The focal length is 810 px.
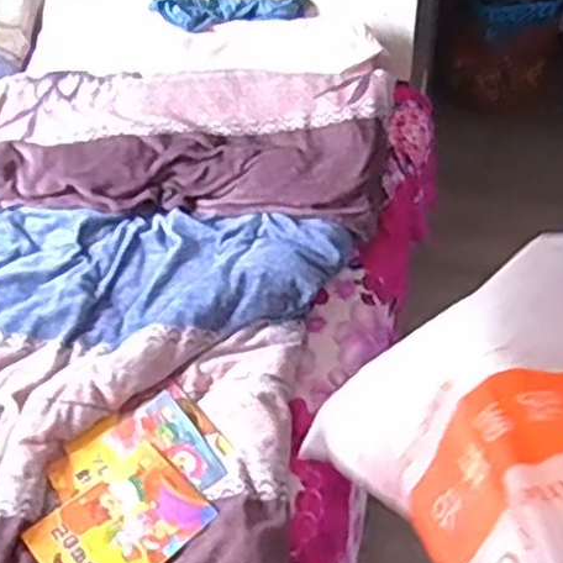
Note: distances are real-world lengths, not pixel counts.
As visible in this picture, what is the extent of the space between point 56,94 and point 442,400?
108.8 cm

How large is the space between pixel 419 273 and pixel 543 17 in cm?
75.2

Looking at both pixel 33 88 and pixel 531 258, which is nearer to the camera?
pixel 531 258

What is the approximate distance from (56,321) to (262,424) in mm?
366

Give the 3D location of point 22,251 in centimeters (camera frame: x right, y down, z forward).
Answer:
(-42.0, -4.9, 131.9)

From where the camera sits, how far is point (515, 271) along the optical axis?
25.55 inches

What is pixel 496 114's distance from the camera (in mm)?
2141

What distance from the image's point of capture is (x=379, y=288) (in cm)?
131.9

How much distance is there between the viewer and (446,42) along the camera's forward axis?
1.995m

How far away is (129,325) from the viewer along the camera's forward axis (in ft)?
3.950

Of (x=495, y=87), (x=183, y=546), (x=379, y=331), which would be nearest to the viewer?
(x=183, y=546)

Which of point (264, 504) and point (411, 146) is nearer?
point (264, 504)

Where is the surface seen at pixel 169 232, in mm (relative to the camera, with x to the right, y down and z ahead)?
(-182, -80, 1324)

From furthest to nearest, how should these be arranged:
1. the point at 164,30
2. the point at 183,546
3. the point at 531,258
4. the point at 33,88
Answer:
the point at 164,30
the point at 33,88
the point at 183,546
the point at 531,258

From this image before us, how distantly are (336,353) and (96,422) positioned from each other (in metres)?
0.355

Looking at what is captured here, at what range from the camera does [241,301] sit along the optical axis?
1.155 meters

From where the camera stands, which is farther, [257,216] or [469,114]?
[469,114]

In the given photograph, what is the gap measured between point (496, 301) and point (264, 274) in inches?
22.65

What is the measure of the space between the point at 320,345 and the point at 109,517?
388mm

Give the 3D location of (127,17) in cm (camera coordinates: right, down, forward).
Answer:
(-30.8, -52.8, 161.1)

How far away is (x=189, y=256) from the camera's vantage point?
1284 mm

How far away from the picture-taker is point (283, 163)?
1.324 metres

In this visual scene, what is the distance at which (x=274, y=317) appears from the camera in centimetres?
117.0
